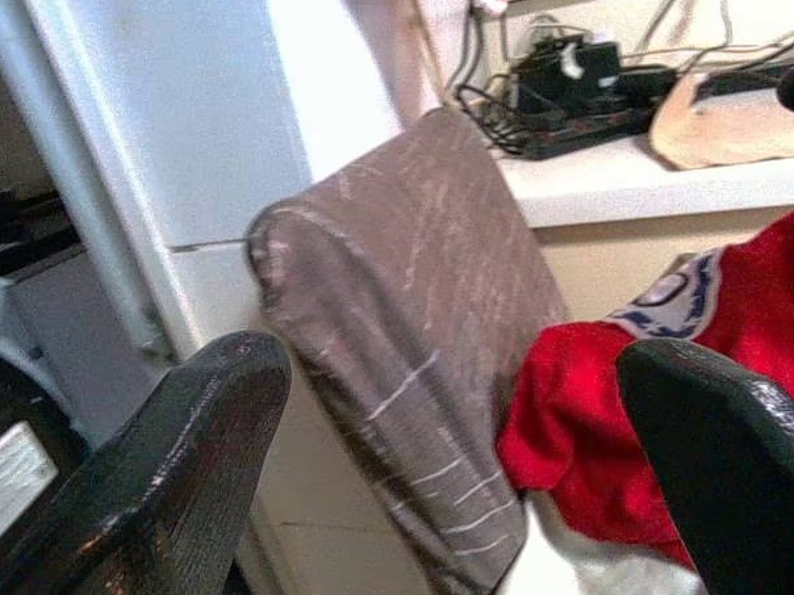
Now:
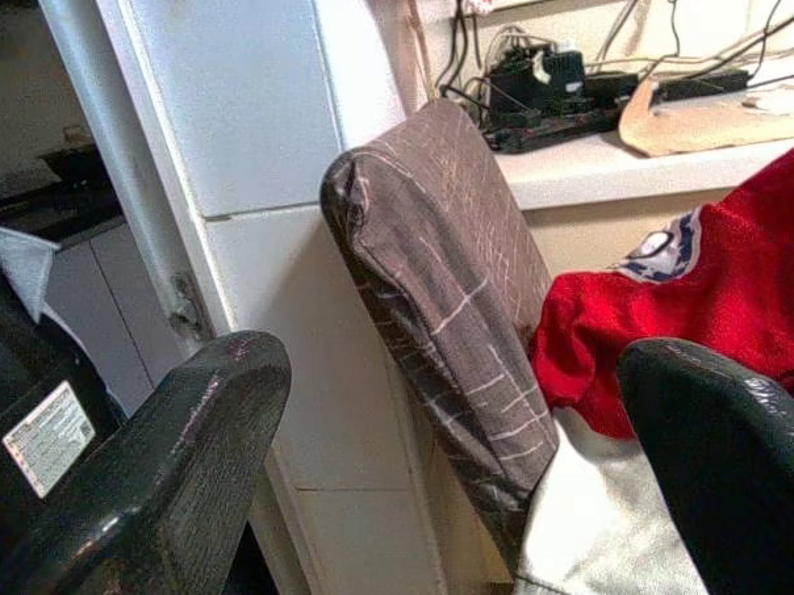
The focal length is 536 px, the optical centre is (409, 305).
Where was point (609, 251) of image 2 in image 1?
[631, 278]
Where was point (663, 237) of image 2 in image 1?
[677, 280]
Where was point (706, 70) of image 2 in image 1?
[763, 59]
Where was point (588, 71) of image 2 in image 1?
[626, 63]
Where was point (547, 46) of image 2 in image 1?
[581, 37]
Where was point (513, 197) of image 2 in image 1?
[522, 216]
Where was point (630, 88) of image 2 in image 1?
[667, 85]
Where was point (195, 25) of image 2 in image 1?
[144, 47]
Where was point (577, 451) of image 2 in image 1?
[550, 542]
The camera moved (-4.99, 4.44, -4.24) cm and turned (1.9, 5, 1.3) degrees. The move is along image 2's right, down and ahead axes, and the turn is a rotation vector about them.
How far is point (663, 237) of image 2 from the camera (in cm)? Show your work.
Match in image 1: (677, 280)
Lens distortion: small
With the camera's turn undone = (677, 280) rotated by (-1.9, -5, -1.3) degrees = (620, 293)
Shift in y = 293 - 237 = 56 px
Pixels from centre = 293 - 305 = -12 px
Depth = (focal length · move down - pixels from centre · move ahead) / shift = (536 · 4.44 - (-12) · (-4.24)) / 56 = (2379.84 - 50.88) / 56 = 2328.96 / 56 = 41.6 cm
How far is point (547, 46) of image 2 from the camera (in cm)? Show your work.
Match in image 1: (581, 37)
Lens distortion: small
With the camera's turn undone = (581, 37) rotated by (-1.9, -5, -1.3) degrees = (523, 62)
Shift in x = 523 - 547 = -24 px
Pixels from centre = 523 - 409 = 114 px
Depth = (focal length · move right - pixels from centre · move ahead) / shift = (536 · (-4.99) - 114 · (-4.24)) / (-24) = (-2674.64 - (-483.36)) / (-24) = -2191.28 / (-24) = 91.3 cm
